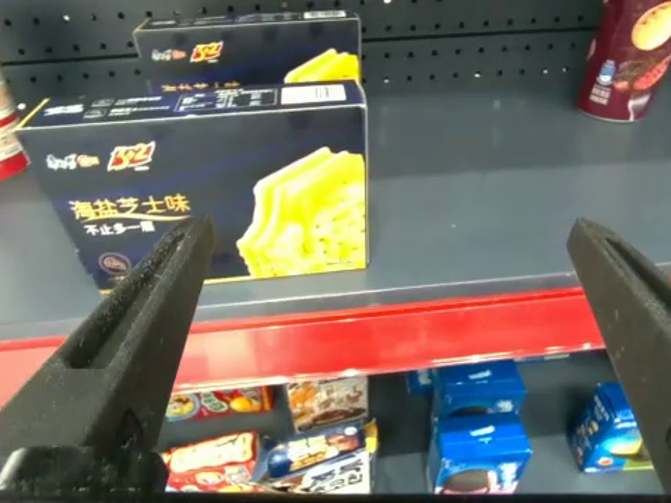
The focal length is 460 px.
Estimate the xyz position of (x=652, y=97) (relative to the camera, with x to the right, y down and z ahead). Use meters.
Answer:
(0.290, -0.142, 0.407)

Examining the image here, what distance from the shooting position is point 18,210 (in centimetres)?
34.6

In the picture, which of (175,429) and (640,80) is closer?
(640,80)

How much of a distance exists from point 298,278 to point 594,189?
8.88 inches

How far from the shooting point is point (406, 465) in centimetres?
58.9

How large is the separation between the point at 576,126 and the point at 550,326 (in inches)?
9.02

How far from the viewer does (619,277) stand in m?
0.098

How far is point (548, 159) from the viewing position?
0.358 m

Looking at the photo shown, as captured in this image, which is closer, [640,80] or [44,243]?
[44,243]

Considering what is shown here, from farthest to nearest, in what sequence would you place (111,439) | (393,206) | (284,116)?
(393,206), (284,116), (111,439)

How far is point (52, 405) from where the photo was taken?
2.74 inches

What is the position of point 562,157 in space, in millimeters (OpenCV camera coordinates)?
(183, -76, 362)

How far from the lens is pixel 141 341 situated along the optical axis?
8.3cm

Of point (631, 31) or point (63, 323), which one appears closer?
point (63, 323)

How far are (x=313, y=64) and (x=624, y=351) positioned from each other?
29.6 cm

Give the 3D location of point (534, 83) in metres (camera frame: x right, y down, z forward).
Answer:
(0.203, -0.172, 0.460)

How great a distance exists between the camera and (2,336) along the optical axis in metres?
0.262

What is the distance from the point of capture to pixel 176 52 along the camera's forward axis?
1.108 ft

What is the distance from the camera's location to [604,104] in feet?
1.325

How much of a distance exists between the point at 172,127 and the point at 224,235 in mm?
64

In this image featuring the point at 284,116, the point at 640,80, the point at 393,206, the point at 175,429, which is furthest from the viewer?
the point at 175,429

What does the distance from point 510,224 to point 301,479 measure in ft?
1.064

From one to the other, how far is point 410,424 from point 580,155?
42.3 cm
